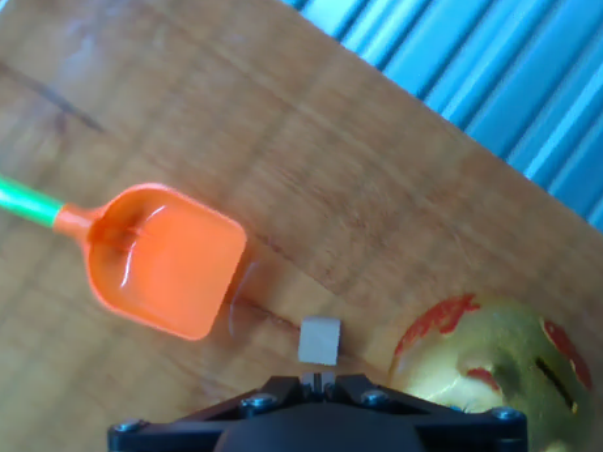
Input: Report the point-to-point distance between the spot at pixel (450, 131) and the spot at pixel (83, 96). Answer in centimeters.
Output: 29.2
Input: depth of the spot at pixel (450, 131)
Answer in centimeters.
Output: 46.3
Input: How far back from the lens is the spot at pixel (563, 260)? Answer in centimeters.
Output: 46.1
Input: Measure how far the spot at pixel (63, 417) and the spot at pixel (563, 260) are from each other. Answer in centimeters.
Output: 41.4
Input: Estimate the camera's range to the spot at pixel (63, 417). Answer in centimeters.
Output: 47.9
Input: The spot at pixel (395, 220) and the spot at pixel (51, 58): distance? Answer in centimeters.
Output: 30.0
